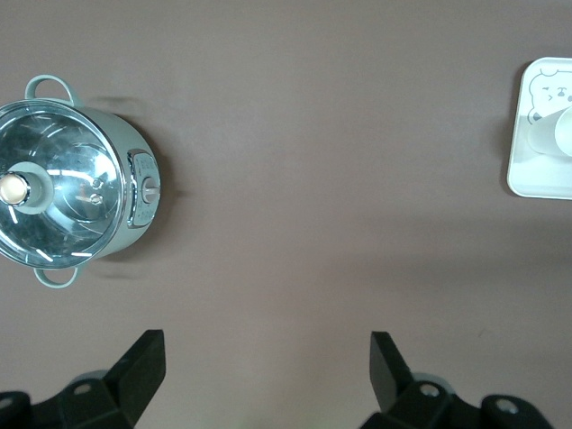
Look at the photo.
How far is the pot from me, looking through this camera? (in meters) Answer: The distance between the lens and the pot is 0.551 metres.
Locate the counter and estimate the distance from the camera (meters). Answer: x=313, y=160, 0.597 metres
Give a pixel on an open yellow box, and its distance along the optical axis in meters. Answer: I can't answer that: there isn't an open yellow box in the photo.
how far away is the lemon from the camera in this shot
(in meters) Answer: I can't spot any lemon.
